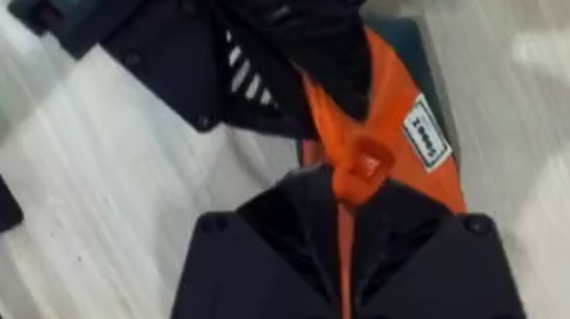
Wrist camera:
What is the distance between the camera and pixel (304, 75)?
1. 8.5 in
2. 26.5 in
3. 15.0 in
1.
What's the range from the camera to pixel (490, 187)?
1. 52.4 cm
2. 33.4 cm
2.
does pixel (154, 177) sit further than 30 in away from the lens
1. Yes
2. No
2.
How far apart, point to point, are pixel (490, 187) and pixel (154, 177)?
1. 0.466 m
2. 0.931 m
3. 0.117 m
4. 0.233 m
4.
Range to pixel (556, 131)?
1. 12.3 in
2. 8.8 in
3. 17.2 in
1.
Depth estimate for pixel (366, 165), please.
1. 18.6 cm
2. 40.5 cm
1.
